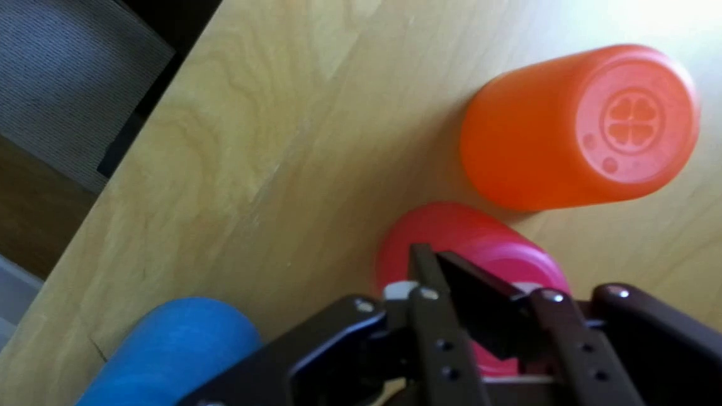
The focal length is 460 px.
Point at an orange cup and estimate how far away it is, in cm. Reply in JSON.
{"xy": [580, 129], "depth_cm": 16.3}
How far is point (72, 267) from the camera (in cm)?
24.0
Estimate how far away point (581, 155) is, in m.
0.163
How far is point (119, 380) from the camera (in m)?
0.168
